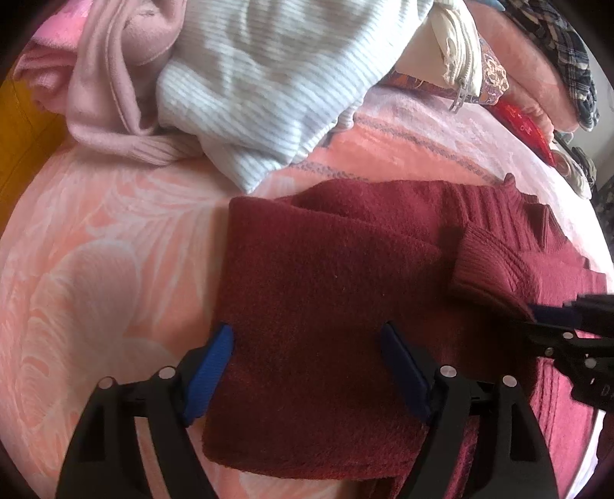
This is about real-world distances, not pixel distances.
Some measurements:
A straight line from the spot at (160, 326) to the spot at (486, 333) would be twenty-one centimetres long.
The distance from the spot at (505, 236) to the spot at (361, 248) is sixteen centimetres.
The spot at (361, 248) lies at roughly thirteen centimetres from the camera.
